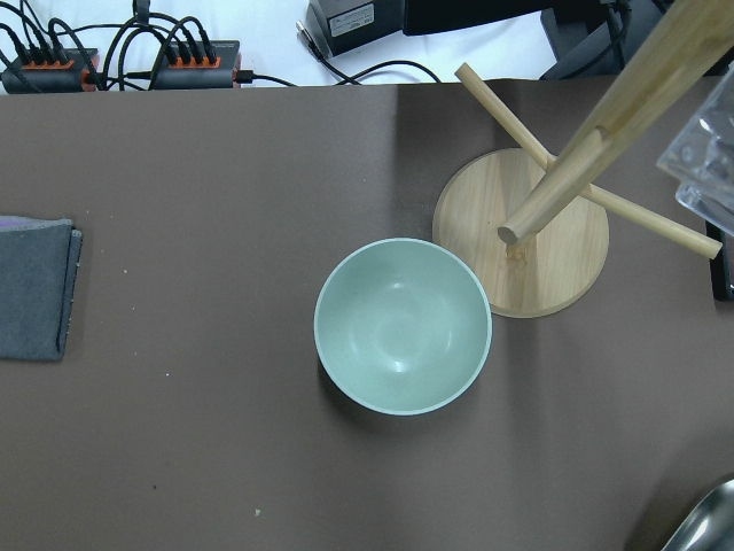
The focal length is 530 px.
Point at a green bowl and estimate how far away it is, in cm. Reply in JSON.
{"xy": [404, 318], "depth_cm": 45.0}
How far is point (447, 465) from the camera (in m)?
0.436
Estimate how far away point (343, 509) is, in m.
0.433
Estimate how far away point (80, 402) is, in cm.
46.0
